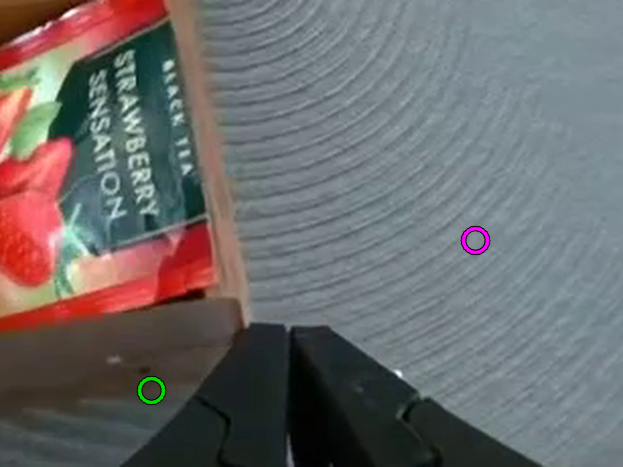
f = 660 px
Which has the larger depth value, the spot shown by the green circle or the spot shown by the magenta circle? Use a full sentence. Depth comparison of the spot shown by the green circle and the spot shown by the magenta circle: the farther is the spot shown by the magenta circle.
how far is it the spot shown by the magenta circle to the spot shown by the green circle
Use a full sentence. The vector from the spot shown by the magenta circle to the spot shown by the green circle has a length of 0.096 m.
